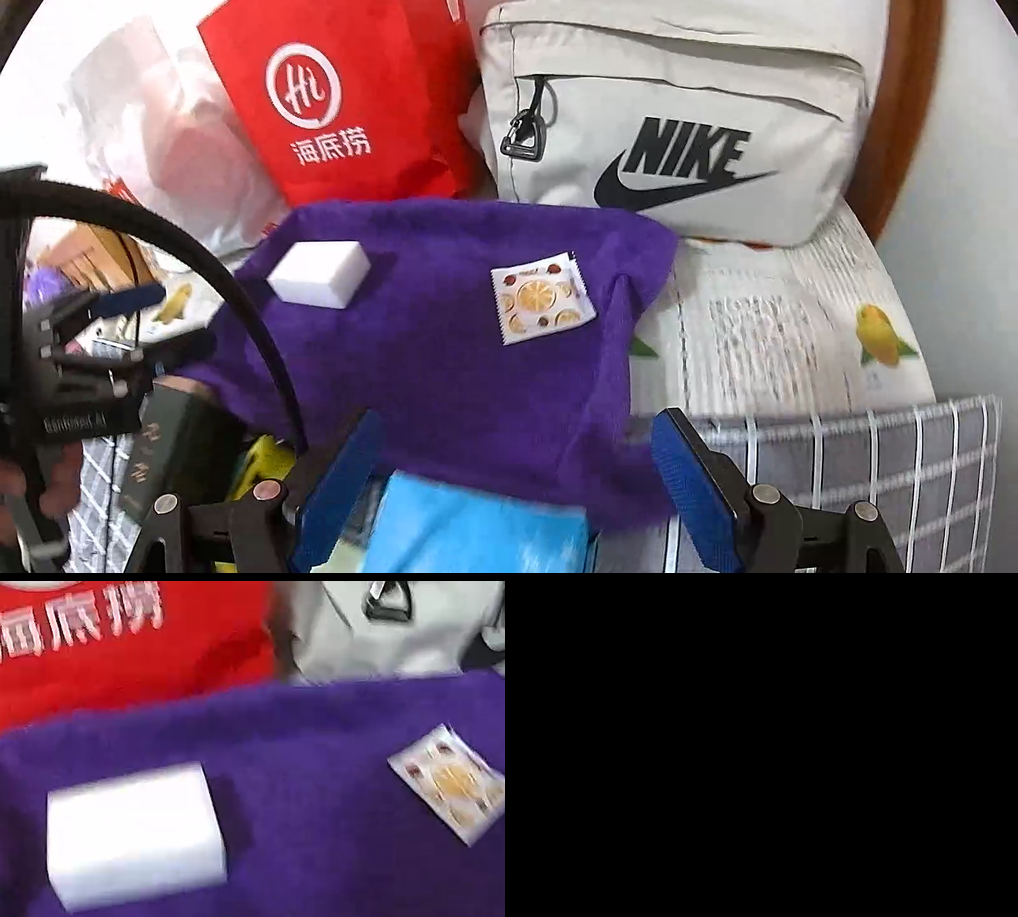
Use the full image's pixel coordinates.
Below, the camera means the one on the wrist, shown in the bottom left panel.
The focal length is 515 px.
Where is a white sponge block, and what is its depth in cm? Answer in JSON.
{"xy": [136, 835], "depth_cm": 23.2}
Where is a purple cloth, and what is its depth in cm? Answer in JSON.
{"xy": [274, 881], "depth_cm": 25.1}
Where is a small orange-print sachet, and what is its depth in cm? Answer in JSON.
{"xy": [456, 783], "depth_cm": 27.9}
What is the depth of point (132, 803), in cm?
24.4
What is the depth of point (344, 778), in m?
0.287
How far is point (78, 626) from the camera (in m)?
0.252
